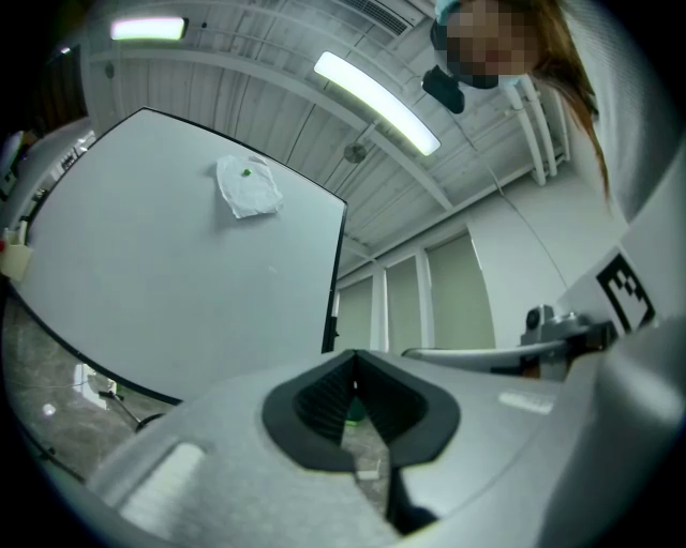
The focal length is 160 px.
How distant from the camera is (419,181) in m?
1.477

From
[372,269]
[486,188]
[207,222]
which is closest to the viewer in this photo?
[207,222]

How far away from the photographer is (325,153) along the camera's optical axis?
1.449 metres

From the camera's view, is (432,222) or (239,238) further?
(432,222)

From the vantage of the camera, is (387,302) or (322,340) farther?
(387,302)

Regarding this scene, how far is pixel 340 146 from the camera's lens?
1.367 metres

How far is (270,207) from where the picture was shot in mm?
478

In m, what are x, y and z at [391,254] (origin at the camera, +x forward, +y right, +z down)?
(2.704, 0.758, -0.304)

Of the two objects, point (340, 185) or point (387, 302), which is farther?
point (387, 302)

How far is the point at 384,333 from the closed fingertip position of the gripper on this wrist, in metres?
2.481

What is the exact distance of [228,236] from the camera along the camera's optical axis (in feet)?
1.255

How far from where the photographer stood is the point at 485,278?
1329mm

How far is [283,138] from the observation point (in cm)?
129.2

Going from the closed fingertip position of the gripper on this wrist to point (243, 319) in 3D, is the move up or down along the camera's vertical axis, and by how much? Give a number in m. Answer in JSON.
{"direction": "down", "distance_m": 0.066}

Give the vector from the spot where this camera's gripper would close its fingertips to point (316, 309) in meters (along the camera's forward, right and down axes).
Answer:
(0.380, -0.103, 0.065)

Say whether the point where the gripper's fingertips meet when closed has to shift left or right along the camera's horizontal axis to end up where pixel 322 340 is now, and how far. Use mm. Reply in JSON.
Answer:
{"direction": "left", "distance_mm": 85}

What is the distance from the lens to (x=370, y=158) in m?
1.471

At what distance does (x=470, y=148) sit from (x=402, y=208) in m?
1.084

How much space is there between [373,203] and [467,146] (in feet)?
4.201

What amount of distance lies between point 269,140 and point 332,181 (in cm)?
83.1

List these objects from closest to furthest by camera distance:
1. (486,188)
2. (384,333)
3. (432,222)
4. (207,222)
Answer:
(207,222), (486,188), (432,222), (384,333)

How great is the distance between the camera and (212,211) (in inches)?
14.34

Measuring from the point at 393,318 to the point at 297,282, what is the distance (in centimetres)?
219.5

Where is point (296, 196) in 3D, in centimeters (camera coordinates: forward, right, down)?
(56.6, -19.4, -28.8)

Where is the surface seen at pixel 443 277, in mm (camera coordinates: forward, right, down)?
(1935, 1250, 77)

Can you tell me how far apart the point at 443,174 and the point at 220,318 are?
2.178m

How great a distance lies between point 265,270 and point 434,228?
2.284m
